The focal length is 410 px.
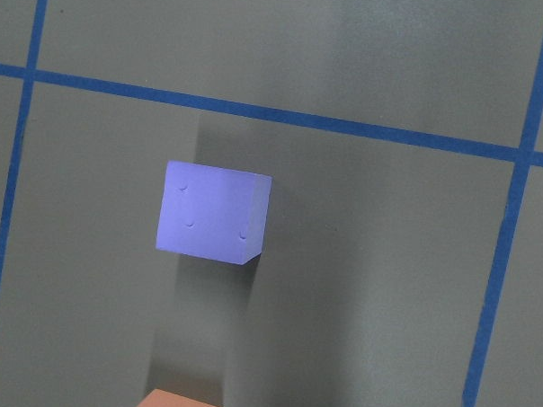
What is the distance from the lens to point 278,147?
326 mm

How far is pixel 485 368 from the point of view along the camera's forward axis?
0.302 m

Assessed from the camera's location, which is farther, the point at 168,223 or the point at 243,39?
the point at 243,39

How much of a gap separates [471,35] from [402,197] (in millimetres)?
127

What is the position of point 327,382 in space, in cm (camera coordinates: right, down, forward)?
(4.4, 14.0, 32.4)

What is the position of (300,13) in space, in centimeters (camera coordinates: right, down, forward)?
(2.3, -14.7, 31.9)

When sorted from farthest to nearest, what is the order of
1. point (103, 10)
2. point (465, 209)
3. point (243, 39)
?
1. point (103, 10)
2. point (243, 39)
3. point (465, 209)

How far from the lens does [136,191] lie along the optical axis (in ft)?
1.143

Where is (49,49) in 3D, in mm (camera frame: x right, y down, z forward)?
(-192, -134, 360)

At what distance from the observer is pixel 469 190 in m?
0.301

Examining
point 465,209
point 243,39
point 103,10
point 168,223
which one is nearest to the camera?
point 168,223

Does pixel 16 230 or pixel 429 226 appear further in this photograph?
pixel 16 230

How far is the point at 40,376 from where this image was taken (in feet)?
1.216

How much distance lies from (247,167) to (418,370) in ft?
0.664

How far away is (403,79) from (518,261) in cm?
15.6

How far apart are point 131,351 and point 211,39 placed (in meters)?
0.268

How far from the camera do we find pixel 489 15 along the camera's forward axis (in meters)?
0.295

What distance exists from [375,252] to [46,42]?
33.0cm

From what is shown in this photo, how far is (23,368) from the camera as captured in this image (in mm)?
373

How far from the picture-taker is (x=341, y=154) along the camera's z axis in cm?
31.7

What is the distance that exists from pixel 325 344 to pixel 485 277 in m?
0.129

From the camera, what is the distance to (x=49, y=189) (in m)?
0.363

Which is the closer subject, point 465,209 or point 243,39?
point 465,209
